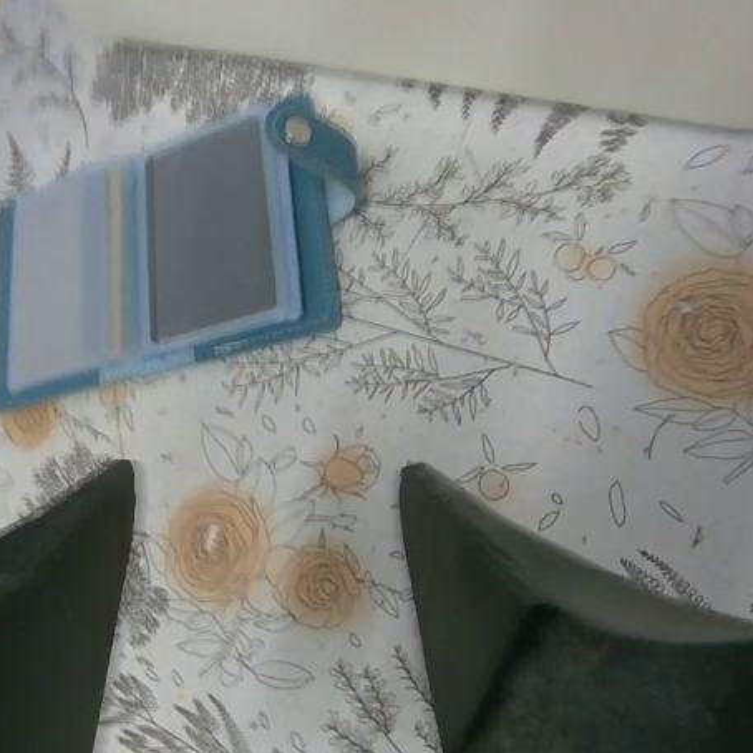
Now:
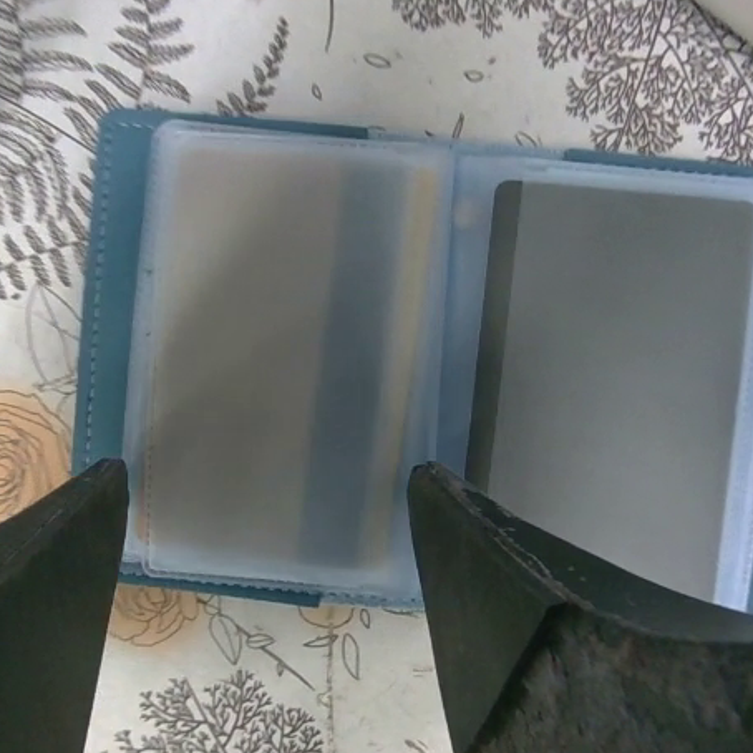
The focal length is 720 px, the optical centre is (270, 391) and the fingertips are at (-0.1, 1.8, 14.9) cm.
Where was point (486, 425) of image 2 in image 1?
[155, 265]
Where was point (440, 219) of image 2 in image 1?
[125, 188]
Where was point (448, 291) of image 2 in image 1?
[134, 214]
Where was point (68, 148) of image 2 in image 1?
out of view
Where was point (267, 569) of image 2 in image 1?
[72, 373]
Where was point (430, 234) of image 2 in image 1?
[120, 197]
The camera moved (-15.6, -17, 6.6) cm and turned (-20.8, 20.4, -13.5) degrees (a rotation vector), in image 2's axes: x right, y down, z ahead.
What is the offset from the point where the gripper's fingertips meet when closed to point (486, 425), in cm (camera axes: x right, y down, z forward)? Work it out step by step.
In image 1: (155, 265)
Lens distortion: small
With the camera's turn undone = (155, 265) rotated by (20.8, -20.4, 13.5) degrees = (-101, -149)
Shift in x = -101 - 486 = -587 px
Pixels from centre = -101 - 270 = -371 px
Depth = (focal length * move right - pixels from centre * move ahead) / shift = (720 * (-15.6) - (-371) * 6.6) / (-587) = (-11232 - (-2448.6)) / (-587) = -8783.4 / (-587) = 15.0 cm
Right of the camera = (x - centre x) * depth / focal length = (486 - 270) * 15.0 / 720 = 4.5 cm
Down from the camera = (y - centre y) * depth / focal length = (425 - 391) * 15.0 / 720 = 0.7 cm
From the fingertips = (right, down, depth) - fingertips = (4.5, 0.7, 15.0) - (-0.1, 1.8, 14.9) = (4.6, -1.1, 0.1) cm
Between the fingers? maybe
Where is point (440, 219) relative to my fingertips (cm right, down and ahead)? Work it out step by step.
In image 1: (125, 188)
Lens distortion: small
With the camera's turn undone = (125, 188) rotated by (20.8, -20.4, 13.5) degrees = (-133, -290)
Shift in x = -133 - 440 = -573 px
Pixels from centre = -133 - 270 = -403 px
Depth = (focal length * move right - pixels from centre * move ahead) / shift = (720 * (-15.6) - (-403) * 6.6) / (-573) = (-11232 - (-2659.8)) / (-573) = -8572.2 / (-573) = 15.0 cm
Right of the camera = (x - centre x) * depth / focal length = (440 - 270) * 15.0 / 720 = 3.5 cm
Down from the camera = (y - centre y) * depth / focal length = (219 - 391) * 15.0 / 720 = -3.6 cm
From the fingertips = (right, down, depth) - fingertips = (3.5, -3.6, 15.0) - (-0.1, 1.8, 14.9) = (3.6, -5.4, 0.1) cm
Between the fingers? no
